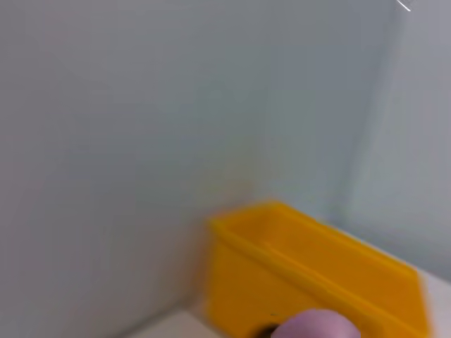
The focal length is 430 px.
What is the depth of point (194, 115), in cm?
40.1
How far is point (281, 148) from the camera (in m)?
0.570
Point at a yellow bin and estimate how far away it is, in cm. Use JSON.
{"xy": [280, 264], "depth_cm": 40.4}
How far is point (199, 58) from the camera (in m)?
0.376
